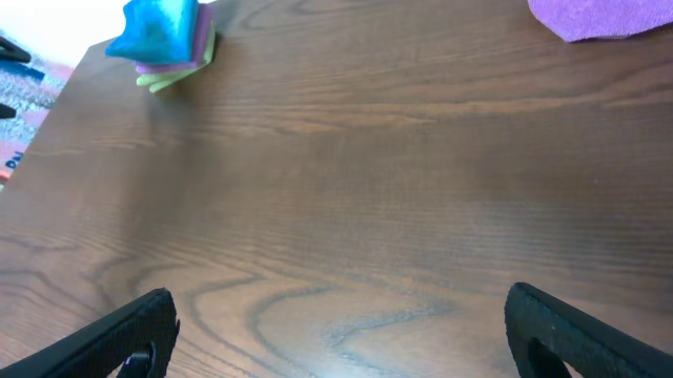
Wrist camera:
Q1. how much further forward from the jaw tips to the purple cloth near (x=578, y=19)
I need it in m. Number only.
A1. 0.268

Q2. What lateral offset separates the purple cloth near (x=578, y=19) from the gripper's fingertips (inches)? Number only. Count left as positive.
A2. -8.6

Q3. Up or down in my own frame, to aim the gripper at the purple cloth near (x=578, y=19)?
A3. up

